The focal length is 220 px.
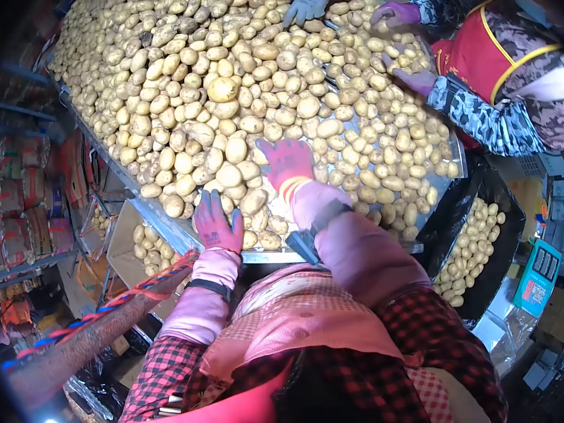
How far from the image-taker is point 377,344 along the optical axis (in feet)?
0.512

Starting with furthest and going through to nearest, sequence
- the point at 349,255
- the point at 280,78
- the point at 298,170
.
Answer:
1. the point at 280,78
2. the point at 298,170
3. the point at 349,255

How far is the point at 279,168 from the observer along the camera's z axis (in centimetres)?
40.4

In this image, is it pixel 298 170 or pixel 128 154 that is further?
pixel 128 154

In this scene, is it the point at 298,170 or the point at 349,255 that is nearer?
the point at 349,255

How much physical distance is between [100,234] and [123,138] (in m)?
0.593

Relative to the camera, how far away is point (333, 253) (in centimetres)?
31.3

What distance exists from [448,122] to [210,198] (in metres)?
0.690

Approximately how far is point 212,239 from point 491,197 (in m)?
0.899

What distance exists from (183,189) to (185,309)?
0.280m

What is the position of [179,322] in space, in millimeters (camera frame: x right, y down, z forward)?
(-166, 175, 286)

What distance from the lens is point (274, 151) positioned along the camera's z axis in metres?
0.416

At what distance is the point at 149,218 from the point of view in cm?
51.1

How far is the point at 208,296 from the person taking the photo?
355 mm

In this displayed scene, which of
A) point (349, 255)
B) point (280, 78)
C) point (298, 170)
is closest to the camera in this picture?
point (349, 255)

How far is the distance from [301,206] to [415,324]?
0.252 m

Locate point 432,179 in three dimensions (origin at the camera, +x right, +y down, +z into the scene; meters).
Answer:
(0.431, -0.097, 0.515)

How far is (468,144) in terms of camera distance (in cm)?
44.2

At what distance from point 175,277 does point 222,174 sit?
0.751ft

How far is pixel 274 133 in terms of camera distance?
0.469 m

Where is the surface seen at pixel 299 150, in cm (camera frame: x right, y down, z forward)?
(3.4, -12.0, 41.7)

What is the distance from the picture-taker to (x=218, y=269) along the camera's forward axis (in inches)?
15.93

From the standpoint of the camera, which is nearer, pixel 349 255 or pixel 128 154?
pixel 349 255
